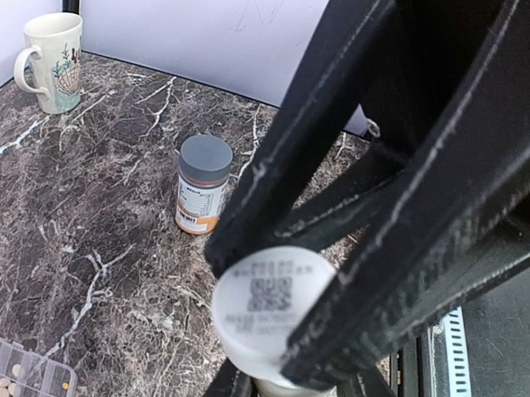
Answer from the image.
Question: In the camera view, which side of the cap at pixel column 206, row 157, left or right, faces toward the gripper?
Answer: right

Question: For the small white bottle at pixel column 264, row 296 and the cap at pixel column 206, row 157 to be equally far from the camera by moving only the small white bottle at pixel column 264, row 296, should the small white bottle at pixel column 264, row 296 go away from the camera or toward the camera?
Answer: away from the camera

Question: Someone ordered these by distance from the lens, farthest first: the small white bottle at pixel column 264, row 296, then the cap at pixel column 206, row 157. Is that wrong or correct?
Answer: wrong

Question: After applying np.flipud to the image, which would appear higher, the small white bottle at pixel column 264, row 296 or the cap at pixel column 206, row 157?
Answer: the small white bottle

